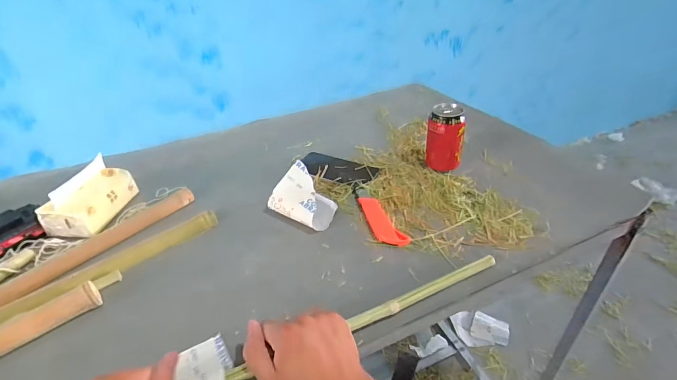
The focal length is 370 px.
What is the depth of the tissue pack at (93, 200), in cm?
63.2
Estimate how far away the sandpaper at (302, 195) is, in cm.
59.7
